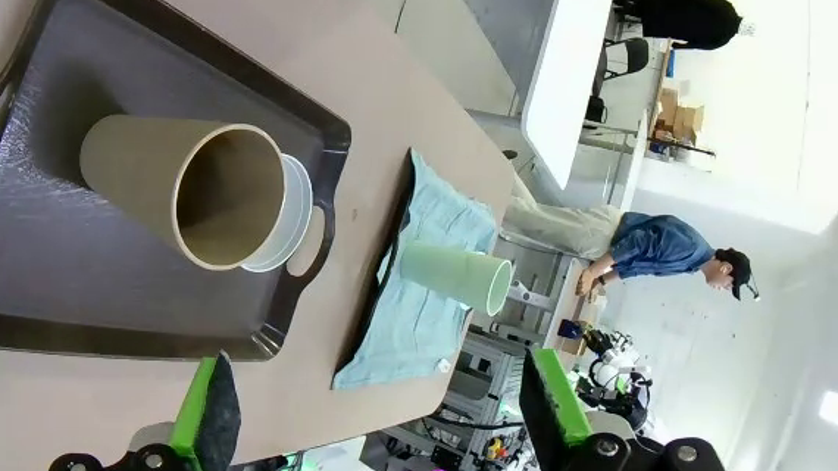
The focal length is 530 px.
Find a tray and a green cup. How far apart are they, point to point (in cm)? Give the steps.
Tray: pixel (62, 275), depth ≈ 36.4 cm
Green cup: pixel (474, 278), depth ≈ 76.4 cm
Offset across the image ≈ 37.1 cm
Depth offset = 76.4 - 36.4 = 40.0 cm
Total distance = √(offset across the image² + depth offset²) = √(37.1² + 40.0²) = 54.6 cm
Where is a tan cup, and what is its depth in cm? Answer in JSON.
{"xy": [202, 183], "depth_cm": 37.3}
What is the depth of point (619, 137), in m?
4.335
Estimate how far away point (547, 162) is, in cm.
148.1
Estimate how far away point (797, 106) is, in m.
3.829
